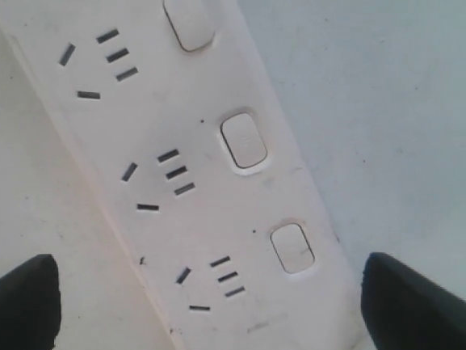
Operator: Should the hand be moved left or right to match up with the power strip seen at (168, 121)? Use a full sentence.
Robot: The power strip seen at (168, 121) lies to the gripper's left.
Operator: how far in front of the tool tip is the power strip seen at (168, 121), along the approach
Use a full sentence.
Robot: The fingertips would draw even with the power strip seen at (168, 121) after a forward move of 29 mm.
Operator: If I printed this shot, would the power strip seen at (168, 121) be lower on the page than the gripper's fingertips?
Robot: No.
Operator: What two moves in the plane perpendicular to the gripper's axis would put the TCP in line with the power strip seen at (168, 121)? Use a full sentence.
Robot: To line the gripper up with the power strip seen at (168, 121) in its own frame, it should move 14 mm to the left and 42 mm up.
